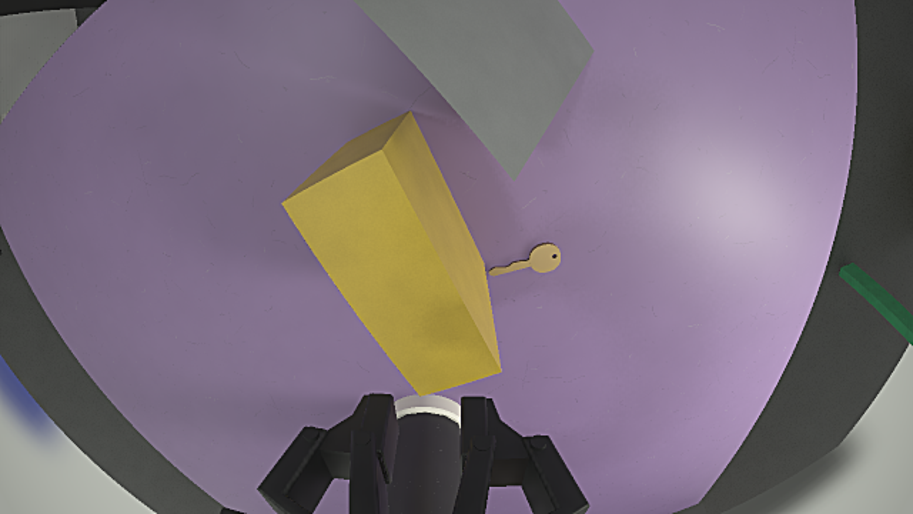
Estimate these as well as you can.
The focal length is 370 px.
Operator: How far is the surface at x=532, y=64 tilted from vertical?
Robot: around 40 deg
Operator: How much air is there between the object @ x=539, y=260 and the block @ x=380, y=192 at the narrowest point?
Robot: around 0.8 centimetres
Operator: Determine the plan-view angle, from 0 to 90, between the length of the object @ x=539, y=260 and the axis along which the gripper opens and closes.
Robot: around 25 deg
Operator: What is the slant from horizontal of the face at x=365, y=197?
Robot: around 0 deg
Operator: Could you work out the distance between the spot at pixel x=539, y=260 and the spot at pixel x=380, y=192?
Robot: around 17.8 centimetres
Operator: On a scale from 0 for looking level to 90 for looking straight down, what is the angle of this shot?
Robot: around 60 deg
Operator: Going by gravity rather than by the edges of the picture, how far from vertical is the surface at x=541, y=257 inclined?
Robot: around 90 deg
